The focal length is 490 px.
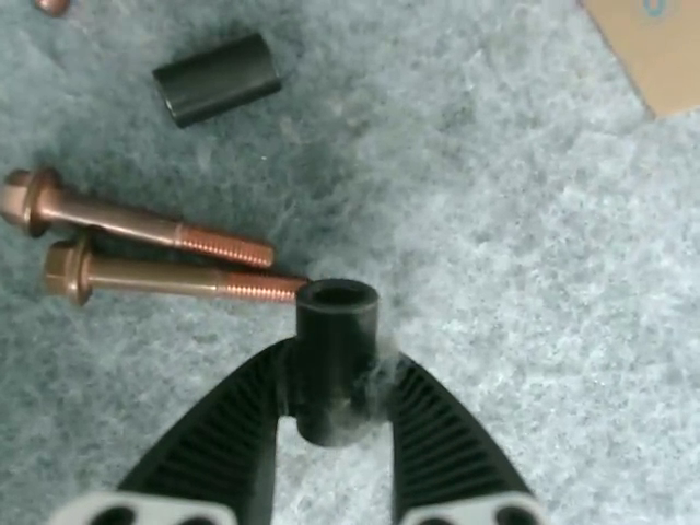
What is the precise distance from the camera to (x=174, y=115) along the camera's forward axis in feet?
0.458

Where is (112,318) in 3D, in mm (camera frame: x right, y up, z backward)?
(-75, -17, -148)

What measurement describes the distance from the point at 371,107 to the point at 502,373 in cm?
10.1

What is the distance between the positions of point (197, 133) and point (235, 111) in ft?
0.046

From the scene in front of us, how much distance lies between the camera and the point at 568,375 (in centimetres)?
17.5

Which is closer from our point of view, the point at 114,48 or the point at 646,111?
the point at 114,48

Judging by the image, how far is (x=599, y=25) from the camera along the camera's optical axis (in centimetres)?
17.8

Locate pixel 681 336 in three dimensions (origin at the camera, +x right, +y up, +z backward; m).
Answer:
(0.119, -0.028, -0.185)

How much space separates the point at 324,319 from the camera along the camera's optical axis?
95 mm

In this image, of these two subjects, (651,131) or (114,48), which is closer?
(114,48)

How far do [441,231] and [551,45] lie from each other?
0.079m

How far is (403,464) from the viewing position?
0.089 m

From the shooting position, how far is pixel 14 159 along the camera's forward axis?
0.143 m

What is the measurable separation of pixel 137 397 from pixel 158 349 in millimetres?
15

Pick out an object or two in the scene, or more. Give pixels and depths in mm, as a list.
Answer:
- loose sleeve (217, 80): 141 mm
- box (656, 45): 166 mm

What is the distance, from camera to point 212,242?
14.6 cm

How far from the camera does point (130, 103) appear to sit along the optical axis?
15.0 cm
